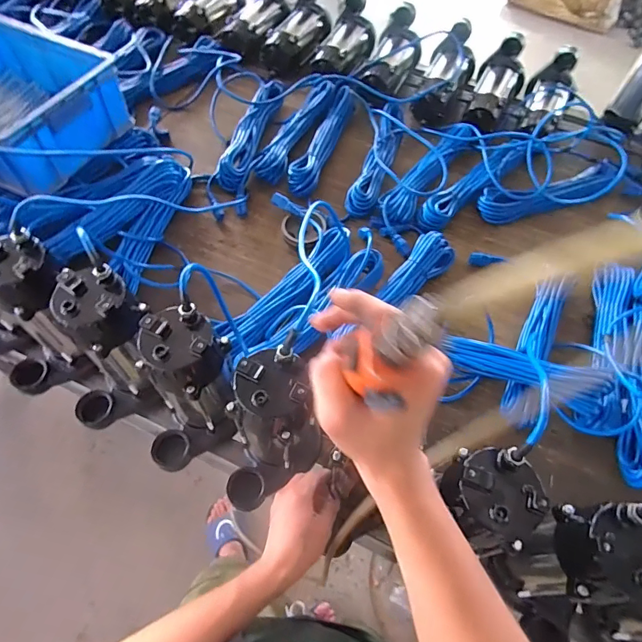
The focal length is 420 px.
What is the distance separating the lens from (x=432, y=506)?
296 millimetres

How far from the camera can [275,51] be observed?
1.173m

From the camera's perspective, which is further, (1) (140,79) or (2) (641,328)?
(1) (140,79)

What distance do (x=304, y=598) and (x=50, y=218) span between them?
1.205 m

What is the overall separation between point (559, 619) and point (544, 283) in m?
0.541

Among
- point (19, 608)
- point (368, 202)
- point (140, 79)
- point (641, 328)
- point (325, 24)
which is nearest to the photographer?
point (641, 328)

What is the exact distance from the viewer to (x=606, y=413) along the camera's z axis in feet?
2.206

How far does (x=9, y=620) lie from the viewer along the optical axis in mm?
1358

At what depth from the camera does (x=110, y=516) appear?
146.3 cm

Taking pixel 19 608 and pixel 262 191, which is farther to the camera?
pixel 19 608

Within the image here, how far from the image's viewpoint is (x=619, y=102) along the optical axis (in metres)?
1.053

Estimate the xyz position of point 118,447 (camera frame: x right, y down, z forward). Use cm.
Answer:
(-69.9, 43.8, 147.8)

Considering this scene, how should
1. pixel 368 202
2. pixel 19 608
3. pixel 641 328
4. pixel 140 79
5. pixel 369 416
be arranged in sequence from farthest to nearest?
pixel 19 608 > pixel 140 79 > pixel 368 202 > pixel 641 328 > pixel 369 416

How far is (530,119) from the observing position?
102.0 centimetres

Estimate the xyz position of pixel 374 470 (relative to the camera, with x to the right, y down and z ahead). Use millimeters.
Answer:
(36, 101, 286)

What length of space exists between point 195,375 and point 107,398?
0.776 feet

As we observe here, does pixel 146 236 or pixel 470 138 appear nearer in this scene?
pixel 146 236

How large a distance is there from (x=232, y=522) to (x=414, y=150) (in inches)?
46.72

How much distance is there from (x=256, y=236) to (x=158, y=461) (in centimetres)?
47.2

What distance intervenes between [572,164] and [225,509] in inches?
53.49

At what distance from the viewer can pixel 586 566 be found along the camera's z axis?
0.420 m

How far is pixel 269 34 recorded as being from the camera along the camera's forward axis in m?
1.179

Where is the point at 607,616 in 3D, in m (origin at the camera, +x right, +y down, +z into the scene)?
(0.368, 0.379, 0.539)
